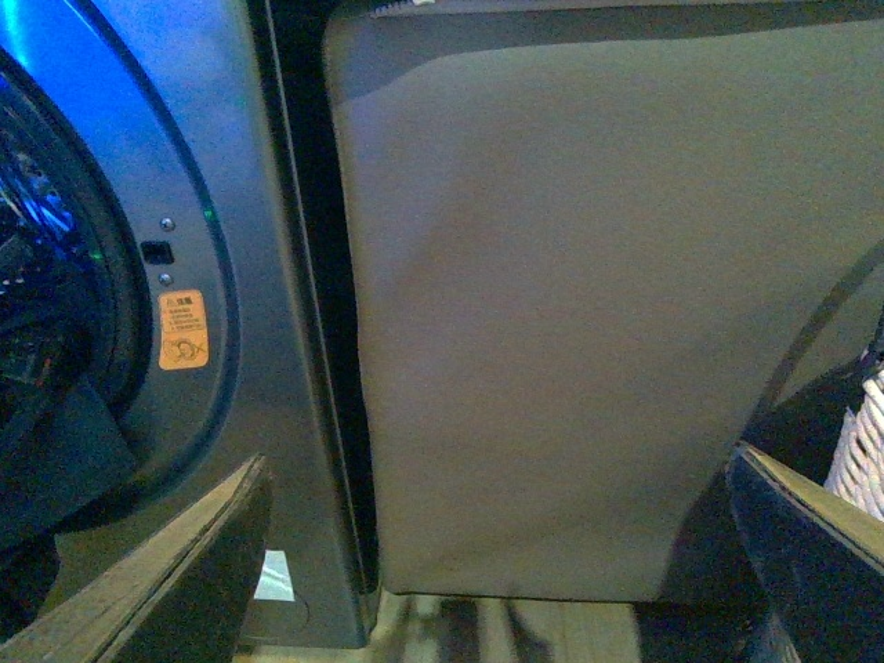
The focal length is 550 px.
The gap from the gripper tips to the washing machine at (181, 207) is around 30.2 cm.
Aligning the TCP with the woven basket at (859, 442) requires a shift to the right.
For the fingertips to be even with the woven basket at (859, 442), the arm must advance 13.2 cm.
